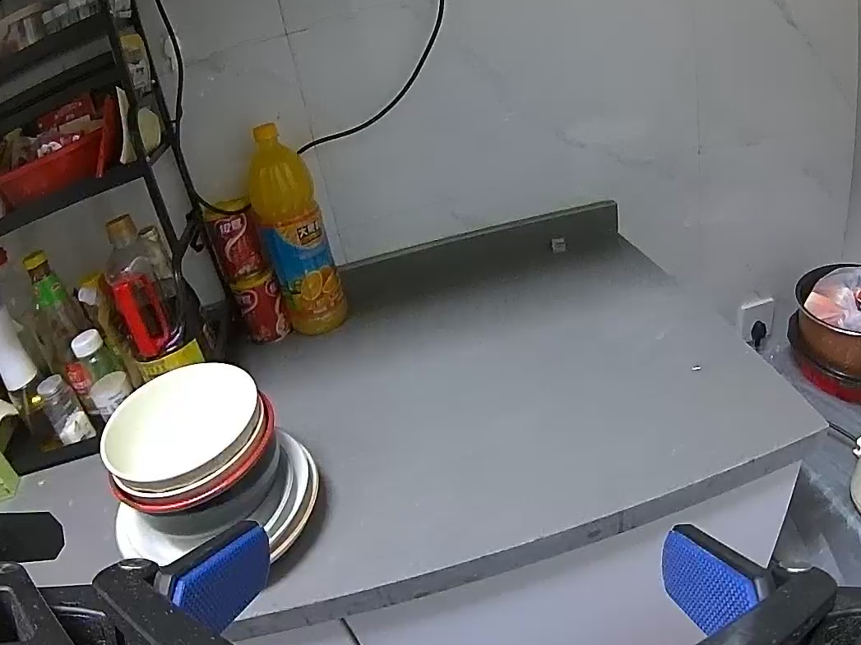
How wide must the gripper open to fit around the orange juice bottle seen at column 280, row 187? 7.6 cm.
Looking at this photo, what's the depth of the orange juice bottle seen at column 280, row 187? 67.2 cm.
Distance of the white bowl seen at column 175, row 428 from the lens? 49.9 cm.
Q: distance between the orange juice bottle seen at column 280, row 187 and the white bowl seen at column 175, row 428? 32.2 cm.
